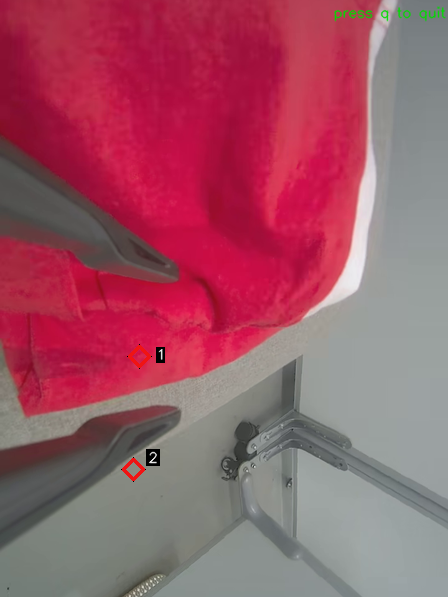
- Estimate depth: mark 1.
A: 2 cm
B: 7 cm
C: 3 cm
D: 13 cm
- D
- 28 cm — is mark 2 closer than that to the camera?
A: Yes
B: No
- B
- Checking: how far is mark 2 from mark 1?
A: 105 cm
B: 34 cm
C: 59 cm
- C
